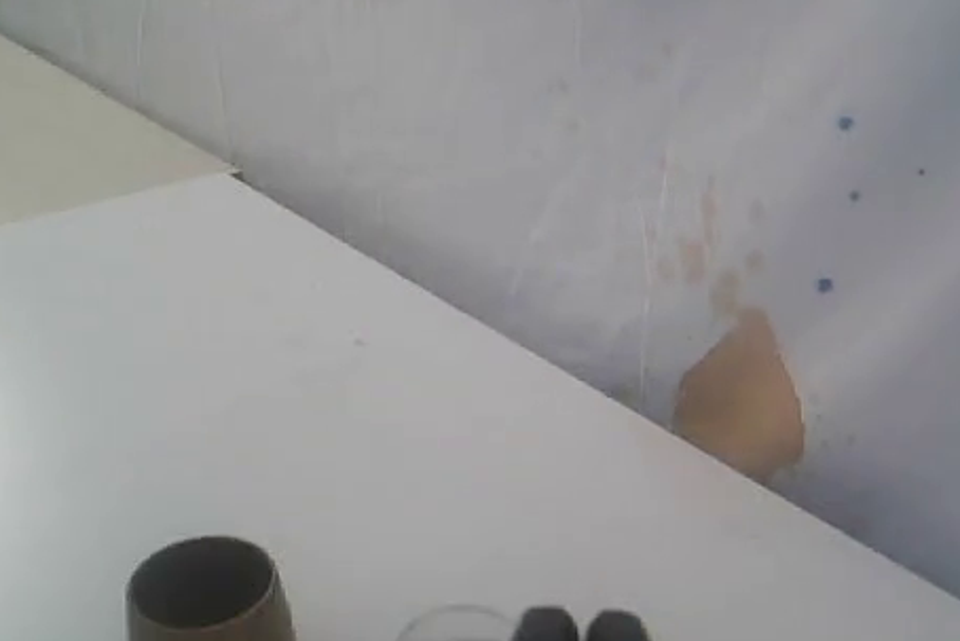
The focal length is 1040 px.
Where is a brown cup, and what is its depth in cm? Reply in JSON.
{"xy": [208, 614], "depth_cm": 49.9}
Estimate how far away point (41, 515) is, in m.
0.64
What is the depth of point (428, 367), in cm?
80.0
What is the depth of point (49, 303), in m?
0.84
